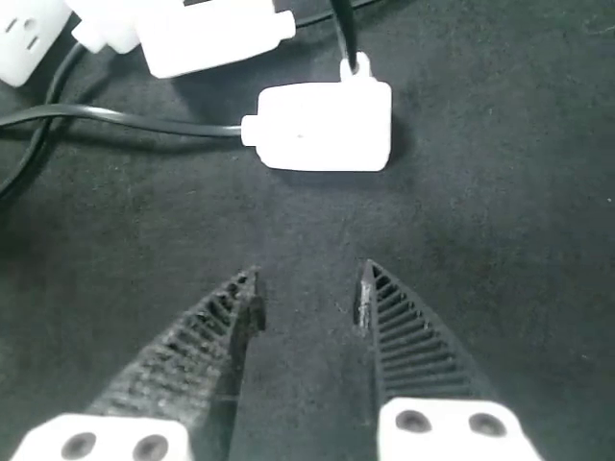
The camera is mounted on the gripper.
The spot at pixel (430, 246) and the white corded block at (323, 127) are 2.4 in apart.
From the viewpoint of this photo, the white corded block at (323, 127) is 6.2 in away.
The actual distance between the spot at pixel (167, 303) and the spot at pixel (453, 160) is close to 4.9 in.
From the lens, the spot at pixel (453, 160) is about 6.7 in away.
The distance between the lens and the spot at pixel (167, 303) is 6.9 in.
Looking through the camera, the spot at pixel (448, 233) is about 6.6 in away.
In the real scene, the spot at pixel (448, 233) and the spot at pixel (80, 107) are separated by 6.1 in, point to point.
